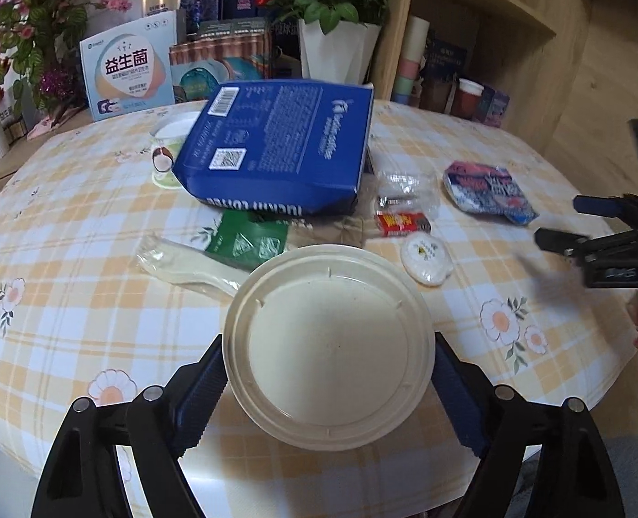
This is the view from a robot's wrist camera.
1. Do you have the red sachet in sight? True or false?
true
2. Give me the depth of the wrapped plastic spoon at (183, 267). Report lengths in cm. A rough figure will do. Don't guess: give N/A if it isn't shown.
17
3. Give a pixel on a small cup, and its distance along the optical axis in cm. Don't guess: give N/A if it isn't shown.
(170, 149), 22 cm
4. At which pixel can you see the round cream lid, and how far away, in cm? Don't guess: give N/A if it isn't shown.
(329, 349), 12 cm
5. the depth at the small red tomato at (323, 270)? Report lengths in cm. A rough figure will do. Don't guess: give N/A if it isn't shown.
N/A
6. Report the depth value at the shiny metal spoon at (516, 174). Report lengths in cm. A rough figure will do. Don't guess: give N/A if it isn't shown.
N/A
